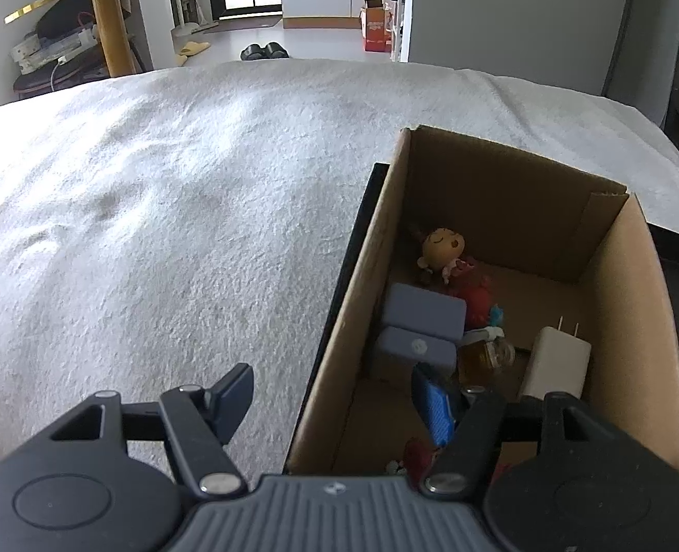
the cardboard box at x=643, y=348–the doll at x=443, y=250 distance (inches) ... 5.2
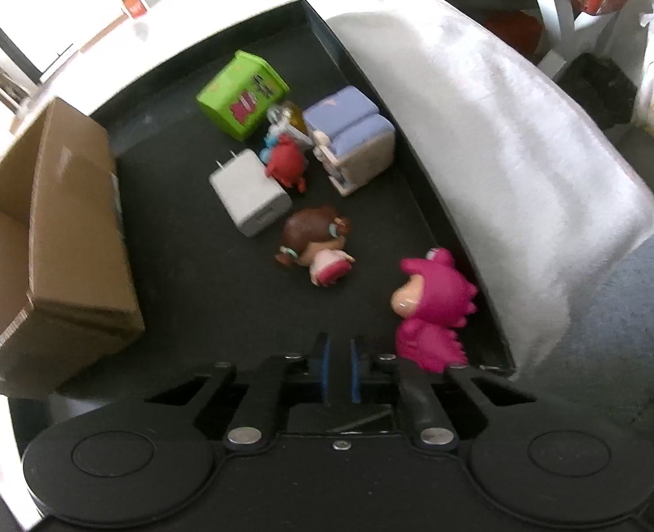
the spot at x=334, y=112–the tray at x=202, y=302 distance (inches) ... 5.4
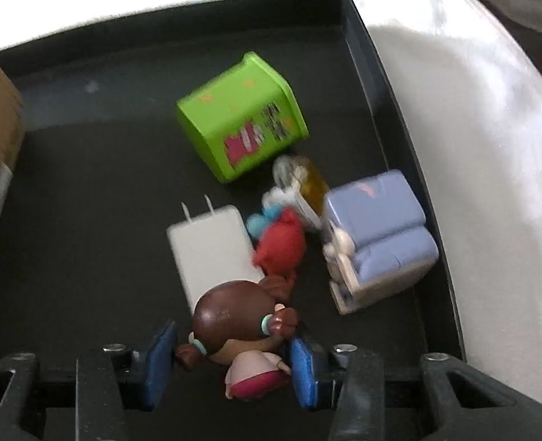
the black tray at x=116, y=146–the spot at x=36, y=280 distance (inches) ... 3.6
